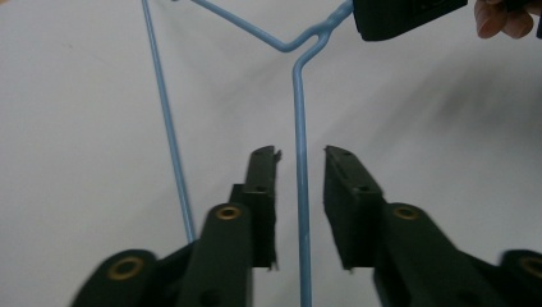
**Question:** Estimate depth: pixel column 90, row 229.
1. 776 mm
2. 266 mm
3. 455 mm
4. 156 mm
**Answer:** 4

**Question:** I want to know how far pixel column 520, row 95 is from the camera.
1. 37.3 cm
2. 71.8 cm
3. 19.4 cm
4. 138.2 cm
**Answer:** 3

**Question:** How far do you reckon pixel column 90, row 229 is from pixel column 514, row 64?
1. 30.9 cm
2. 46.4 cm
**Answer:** 1

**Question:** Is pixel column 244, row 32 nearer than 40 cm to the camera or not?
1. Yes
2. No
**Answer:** 1

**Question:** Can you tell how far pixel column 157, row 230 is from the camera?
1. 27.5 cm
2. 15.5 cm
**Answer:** 2

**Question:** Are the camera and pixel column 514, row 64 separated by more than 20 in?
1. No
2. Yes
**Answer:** 1

